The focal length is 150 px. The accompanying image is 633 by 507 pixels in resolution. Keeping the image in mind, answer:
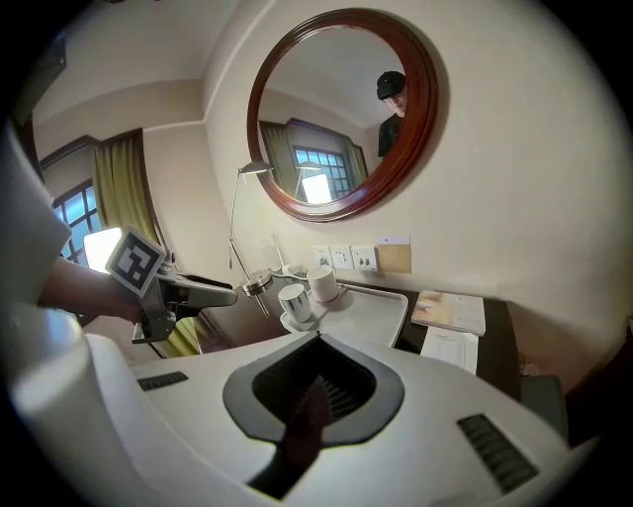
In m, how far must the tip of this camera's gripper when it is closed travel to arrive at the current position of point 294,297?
0.270

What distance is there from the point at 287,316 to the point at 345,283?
10.19 inches

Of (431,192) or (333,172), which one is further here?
(333,172)

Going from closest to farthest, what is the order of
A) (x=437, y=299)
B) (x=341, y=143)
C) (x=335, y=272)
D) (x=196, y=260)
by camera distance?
(x=437, y=299)
(x=341, y=143)
(x=335, y=272)
(x=196, y=260)

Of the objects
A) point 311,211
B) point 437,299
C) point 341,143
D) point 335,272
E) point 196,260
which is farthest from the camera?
point 196,260

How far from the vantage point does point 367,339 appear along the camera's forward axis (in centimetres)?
30.4

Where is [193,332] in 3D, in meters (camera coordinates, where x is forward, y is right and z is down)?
(1.035, -1.153, 0.698)

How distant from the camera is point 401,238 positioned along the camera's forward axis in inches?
15.40

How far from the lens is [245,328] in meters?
0.461

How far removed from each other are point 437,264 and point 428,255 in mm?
36

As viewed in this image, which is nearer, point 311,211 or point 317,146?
point 317,146

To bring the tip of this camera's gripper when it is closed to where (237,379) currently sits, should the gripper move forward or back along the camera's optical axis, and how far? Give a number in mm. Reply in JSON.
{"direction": "back", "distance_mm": 58}

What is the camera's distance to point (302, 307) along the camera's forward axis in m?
0.383

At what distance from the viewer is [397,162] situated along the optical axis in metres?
0.296

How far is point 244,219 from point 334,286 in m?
0.907

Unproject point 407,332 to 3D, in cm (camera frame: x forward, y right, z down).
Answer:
(29.4, 20.7, 17.7)

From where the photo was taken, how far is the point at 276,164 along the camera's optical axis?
58.0 cm

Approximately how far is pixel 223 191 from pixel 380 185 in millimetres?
1328

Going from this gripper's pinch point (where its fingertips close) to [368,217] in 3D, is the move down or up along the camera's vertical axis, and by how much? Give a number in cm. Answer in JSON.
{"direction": "up", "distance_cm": 17.2}

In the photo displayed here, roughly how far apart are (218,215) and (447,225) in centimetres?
153.7

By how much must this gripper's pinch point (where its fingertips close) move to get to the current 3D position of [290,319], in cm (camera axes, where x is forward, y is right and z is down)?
(32.3, -8.0, 14.0)

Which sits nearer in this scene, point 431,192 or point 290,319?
point 431,192

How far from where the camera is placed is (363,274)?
532 millimetres

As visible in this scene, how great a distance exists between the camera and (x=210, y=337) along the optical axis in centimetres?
44.3

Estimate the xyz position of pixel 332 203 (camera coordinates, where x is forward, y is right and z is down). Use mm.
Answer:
(474, 46, -174)

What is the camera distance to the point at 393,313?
1.136 feet

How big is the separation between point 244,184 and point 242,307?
739mm
